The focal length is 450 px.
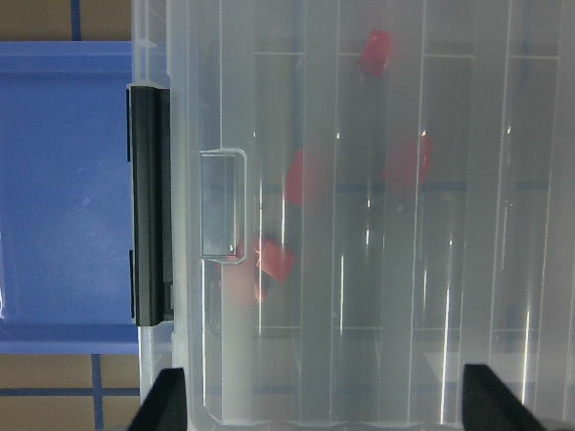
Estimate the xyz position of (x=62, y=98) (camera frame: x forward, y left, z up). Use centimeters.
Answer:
(48.9, 24.4, 12.7)

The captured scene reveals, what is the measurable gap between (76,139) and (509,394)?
490 mm

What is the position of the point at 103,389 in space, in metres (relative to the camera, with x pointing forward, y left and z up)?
(0.528, 0.215, -0.203)

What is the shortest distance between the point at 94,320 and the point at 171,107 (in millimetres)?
317

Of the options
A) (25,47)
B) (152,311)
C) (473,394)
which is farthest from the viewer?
(25,47)

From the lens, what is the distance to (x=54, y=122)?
49.2 centimetres

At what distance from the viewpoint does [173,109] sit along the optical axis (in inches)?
12.17

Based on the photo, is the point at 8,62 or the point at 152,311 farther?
the point at 8,62

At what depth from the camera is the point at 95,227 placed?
50.5cm

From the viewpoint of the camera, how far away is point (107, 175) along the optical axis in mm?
499

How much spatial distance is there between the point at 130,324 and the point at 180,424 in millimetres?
408

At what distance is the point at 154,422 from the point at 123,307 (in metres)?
0.43

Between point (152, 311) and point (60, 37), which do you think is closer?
point (152, 311)

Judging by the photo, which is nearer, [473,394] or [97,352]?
[473,394]

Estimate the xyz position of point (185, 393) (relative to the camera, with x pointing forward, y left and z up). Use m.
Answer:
(0.146, 0.033, -0.057)

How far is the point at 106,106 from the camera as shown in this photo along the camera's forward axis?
1.609 ft

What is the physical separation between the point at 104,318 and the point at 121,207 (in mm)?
129

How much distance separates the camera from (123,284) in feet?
1.68

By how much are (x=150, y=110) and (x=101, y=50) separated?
0.685 ft

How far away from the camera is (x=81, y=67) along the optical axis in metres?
0.48

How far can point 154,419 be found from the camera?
11.5 cm

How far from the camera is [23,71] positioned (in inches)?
19.07

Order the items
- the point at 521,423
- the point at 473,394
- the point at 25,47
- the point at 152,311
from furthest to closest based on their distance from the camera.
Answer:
the point at 25,47 > the point at 152,311 > the point at 473,394 > the point at 521,423
